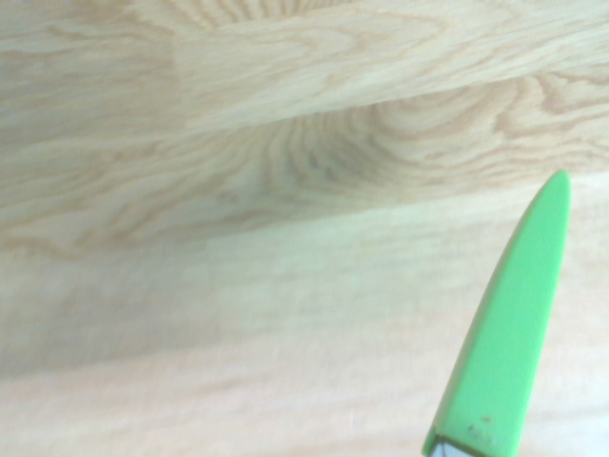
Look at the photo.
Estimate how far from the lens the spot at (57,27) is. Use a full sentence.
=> The distance from the camera to the spot at (57,27) is 10.8 in.
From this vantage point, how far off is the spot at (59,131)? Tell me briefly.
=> The camera depth at the spot at (59,131) is 10.6 in.
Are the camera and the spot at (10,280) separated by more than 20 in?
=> no
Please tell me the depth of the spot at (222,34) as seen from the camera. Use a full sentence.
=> The spot at (222,34) appears at a camera distance of 10.7 in.
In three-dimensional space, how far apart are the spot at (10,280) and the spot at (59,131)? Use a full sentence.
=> distance from the spot at (10,280) to the spot at (59,131) is roughly 2.8 in
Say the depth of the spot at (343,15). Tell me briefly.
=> The spot at (343,15) sits 10.7 in from the camera.
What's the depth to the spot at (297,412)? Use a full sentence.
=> The estimated depth of the spot at (297,412) from the camera is 10.0 in.
